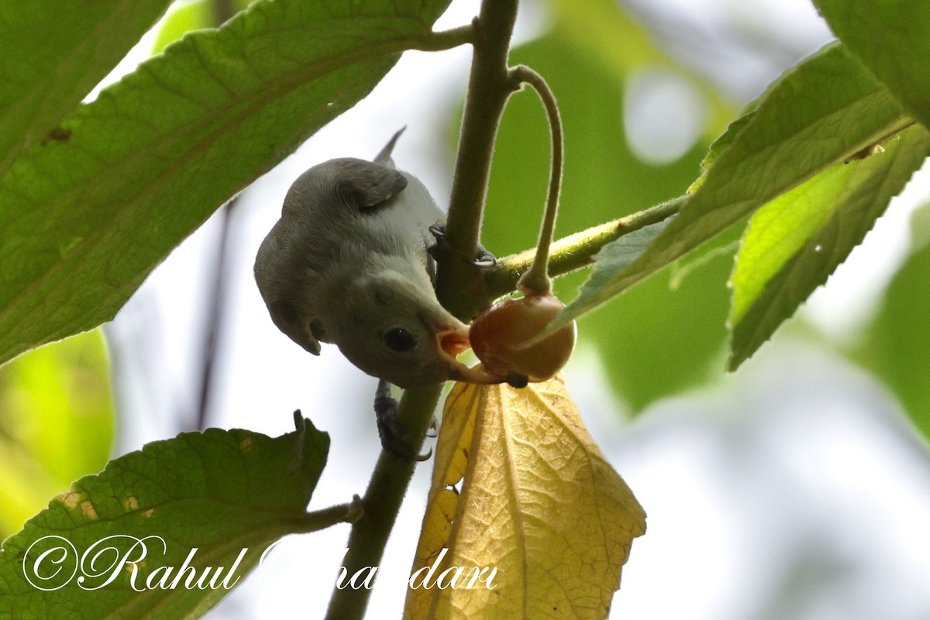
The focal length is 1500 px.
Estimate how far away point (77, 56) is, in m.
0.13
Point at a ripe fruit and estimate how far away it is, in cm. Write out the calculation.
Pixel: (517, 331)
Edge pixels: (470, 339), (573, 336)
Span in pixels = √((573 - 470)² + (339 - 336)²) = 103 px
True span ≈ 1.1 cm
Distance from the camera = focal length × true span / span in pixels = 1500 × 1.1 / 103 = 16.0 cm
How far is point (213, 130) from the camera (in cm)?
15.1
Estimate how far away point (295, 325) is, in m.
0.22
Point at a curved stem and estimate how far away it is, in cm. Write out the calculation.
Pixel: (555, 184)
Edge pixels: (544, 80), (544, 292)
Span in pixels = 292 - 80 = 212 px
True span ≈ 2.1 cm
Distance from the camera = focal length × true span / span in pixels = 1500 × 2.1 / 212 = 14.9 cm
